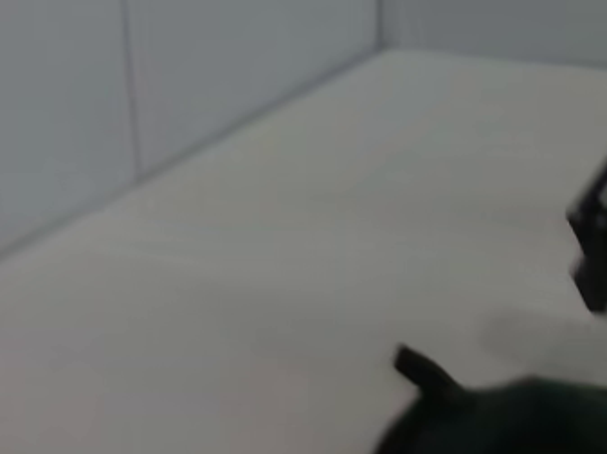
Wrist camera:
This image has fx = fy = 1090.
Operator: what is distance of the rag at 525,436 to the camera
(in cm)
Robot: Approximately 45.7 centimeters.
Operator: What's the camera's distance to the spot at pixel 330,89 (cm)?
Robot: The spot at pixel 330,89 sits about 96.1 centimeters away.
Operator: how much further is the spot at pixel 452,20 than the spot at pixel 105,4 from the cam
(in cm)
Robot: Looks like 33.2 centimeters.
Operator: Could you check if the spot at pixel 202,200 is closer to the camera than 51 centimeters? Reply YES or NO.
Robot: NO
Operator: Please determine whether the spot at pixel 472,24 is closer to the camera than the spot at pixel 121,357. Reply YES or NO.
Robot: NO
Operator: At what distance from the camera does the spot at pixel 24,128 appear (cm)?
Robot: I'd say 65.4 centimeters.
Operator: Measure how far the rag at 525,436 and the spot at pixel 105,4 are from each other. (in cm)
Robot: 39.1 centimeters
